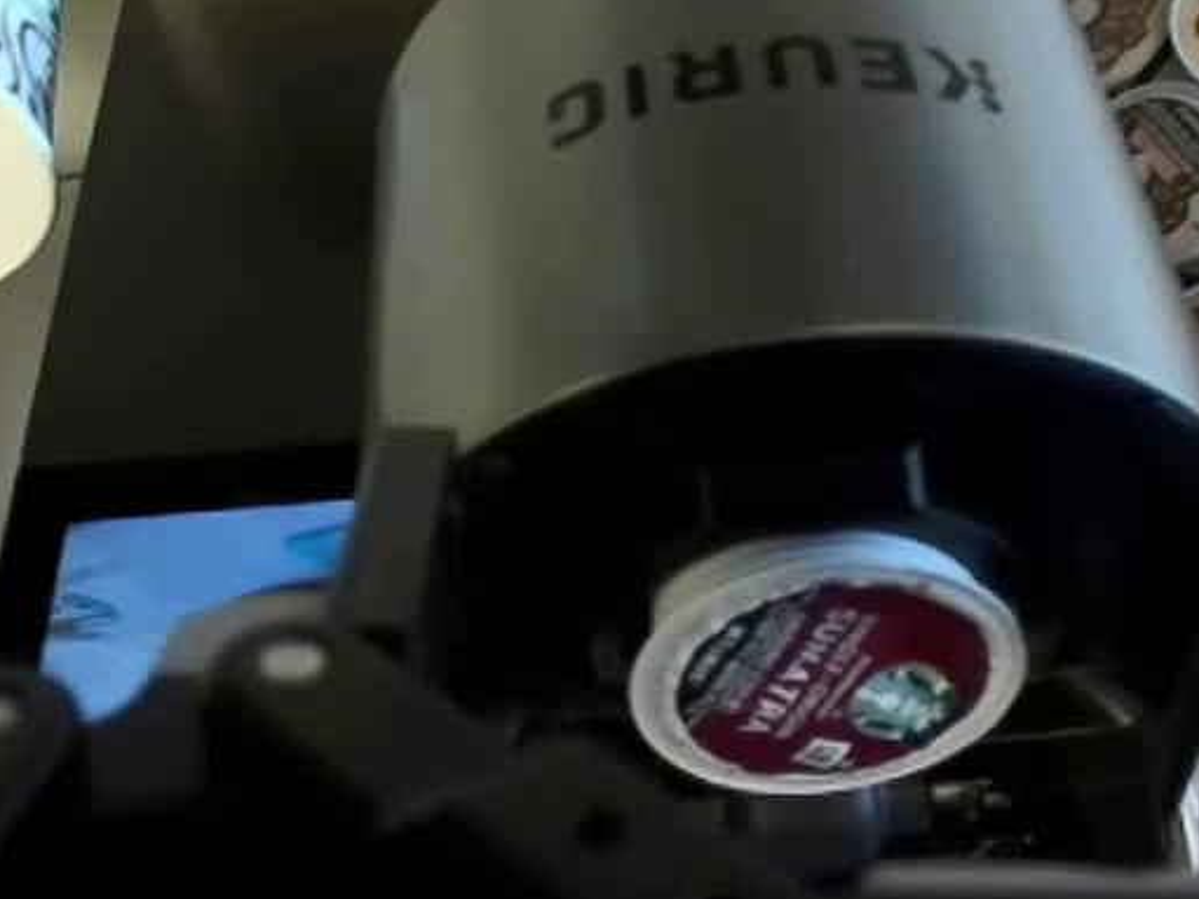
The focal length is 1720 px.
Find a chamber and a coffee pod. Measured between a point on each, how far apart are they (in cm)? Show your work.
Chamber: pixel (1094, 480), depth ≈ 21.0 cm
Coffee pod: pixel (827, 660), depth ≈ 21.6 cm
Difference across the image ≈ 3.9 cm
Depth difference = 21.6 − 21.0 = 0.6 cm
Distance = √(difference across the image² + depth difference²) = √(3.9² + 0.6²) = 3.9 cm
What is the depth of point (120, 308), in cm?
35.5
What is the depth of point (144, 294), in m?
0.358
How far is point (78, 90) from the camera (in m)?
0.462
